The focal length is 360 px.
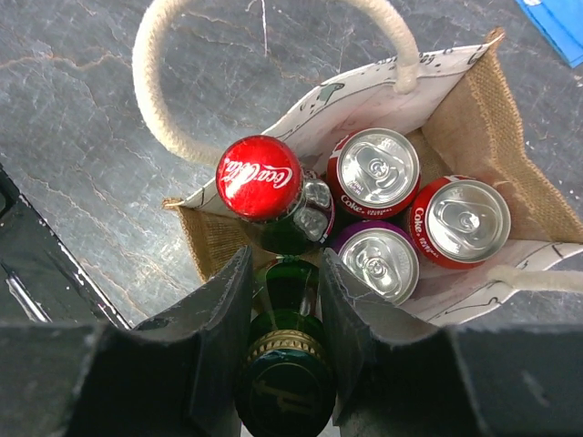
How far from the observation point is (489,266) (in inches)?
8.98

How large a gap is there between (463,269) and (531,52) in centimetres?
24.6

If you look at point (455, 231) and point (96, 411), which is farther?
point (455, 231)

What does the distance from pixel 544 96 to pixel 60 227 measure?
1.658 feet

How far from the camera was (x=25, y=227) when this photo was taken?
0.373m

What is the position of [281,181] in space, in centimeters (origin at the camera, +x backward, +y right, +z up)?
(-10.9, -0.3, 1.2)

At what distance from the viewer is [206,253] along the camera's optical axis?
0.737 feet

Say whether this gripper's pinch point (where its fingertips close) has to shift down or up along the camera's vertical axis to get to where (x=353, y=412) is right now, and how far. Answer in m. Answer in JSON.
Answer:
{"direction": "down", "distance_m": 0.025}

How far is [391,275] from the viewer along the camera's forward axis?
0.230 meters

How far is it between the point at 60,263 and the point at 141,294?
0.309 feet

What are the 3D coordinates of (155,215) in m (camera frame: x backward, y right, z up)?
(-0.364, -0.140, 0.004)

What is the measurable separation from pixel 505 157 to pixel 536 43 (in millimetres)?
224

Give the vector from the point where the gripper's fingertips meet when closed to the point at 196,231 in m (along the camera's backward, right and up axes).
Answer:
(-0.067, -0.056, 0.009)

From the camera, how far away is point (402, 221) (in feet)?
0.853

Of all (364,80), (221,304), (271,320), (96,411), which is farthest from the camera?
(364,80)

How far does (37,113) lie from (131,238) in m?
0.176

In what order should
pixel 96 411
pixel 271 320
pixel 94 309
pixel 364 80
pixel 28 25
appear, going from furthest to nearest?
pixel 28 25, pixel 94 309, pixel 364 80, pixel 271 320, pixel 96 411

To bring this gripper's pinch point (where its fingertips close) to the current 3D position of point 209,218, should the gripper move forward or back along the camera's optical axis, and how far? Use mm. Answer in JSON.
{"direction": "forward", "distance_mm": 91}

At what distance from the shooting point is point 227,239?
0.855ft

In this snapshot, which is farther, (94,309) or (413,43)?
(94,309)

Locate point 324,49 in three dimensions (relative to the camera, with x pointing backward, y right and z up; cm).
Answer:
(-36.0, 3.4, 17.3)

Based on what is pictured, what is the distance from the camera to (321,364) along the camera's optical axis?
0.315 feet

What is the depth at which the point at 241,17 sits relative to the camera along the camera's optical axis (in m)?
0.370

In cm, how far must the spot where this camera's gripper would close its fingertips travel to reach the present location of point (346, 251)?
9.2

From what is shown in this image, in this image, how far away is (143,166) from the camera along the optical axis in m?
0.368

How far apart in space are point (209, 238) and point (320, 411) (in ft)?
0.515

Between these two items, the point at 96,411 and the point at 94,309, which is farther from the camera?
the point at 94,309
